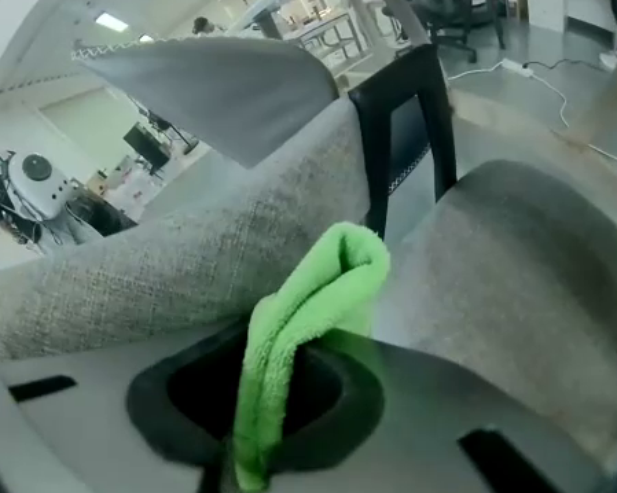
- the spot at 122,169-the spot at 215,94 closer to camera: the spot at 215,94
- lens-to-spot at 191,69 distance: 10.4 cm
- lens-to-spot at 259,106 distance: 14.5 cm
